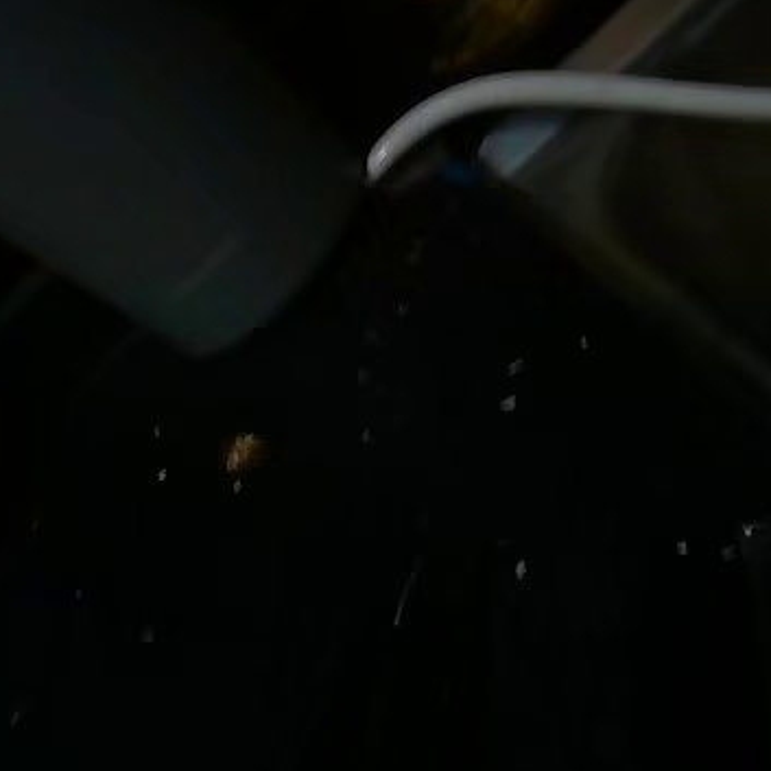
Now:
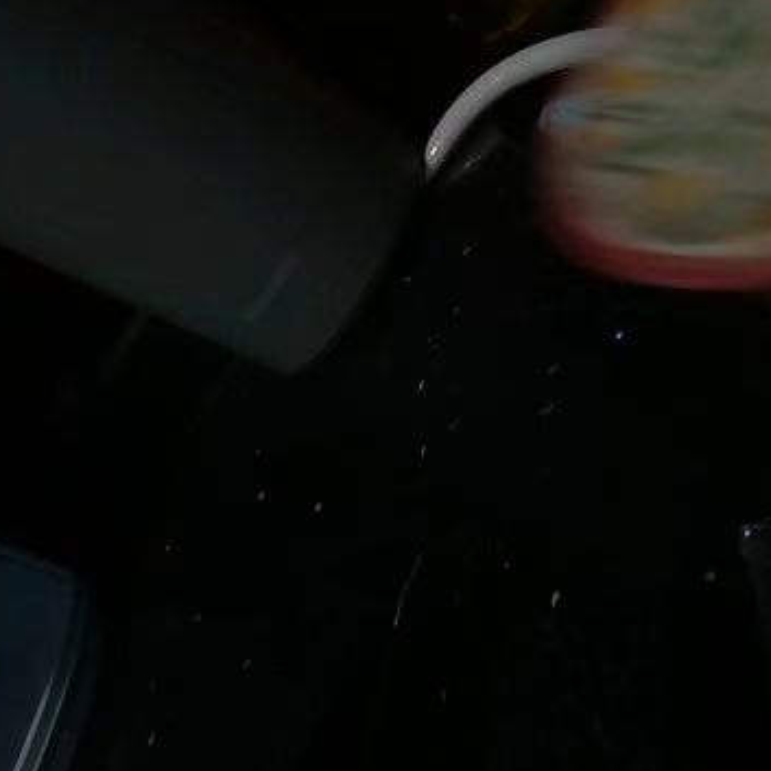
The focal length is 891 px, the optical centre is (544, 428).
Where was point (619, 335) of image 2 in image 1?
[583, 342]
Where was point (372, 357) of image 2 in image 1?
[300, 347]
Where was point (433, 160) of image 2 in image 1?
[377, 168]
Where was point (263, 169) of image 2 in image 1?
[213, 147]
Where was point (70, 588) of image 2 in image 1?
out of view
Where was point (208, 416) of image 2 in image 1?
[88, 398]
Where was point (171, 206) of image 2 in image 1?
[114, 168]
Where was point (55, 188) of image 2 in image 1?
out of view
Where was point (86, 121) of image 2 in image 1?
[41, 67]
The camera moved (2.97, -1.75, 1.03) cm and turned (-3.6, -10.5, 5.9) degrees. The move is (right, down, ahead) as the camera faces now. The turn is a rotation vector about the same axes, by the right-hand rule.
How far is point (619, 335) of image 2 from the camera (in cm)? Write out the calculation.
Same point in image 1: (583, 342)
Lens distortion: small
With the camera's turn undone = (583, 342) rotated by (3.6, 10.5, -5.9) degrees = (738, 270)
Disparity in x = 738 - 619 = 119 px
Pixels from centre = 738 - 544 = 194 px
Depth = (focal length * move right - pixels from centre * move ahead) / disparity = (891 * 2.97 - 194 * 1.03) / 119 = (2646.27 - 199.82) / 119 = 2446.45 / 119 = 20.6 cm
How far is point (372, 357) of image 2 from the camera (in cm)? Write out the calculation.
Same point in image 1: (300, 347)
Lens distortion: small
With the camera's turn undone = (300, 347) rotated by (3.6, 10.5, -5.9) degrees = (458, 310)
Disparity in x = 458 - 372 = 86 px
Pixels from centre = 458 - 544 = -86 px
Depth = (focal length * move right - pixels from centre * move ahead) / disparity = (891 * 2.97 - (-86) * 1.03) / 86 = (2646.27 - (-88.58)) / 86 = 2734.85 / 86 = 31.8 cm
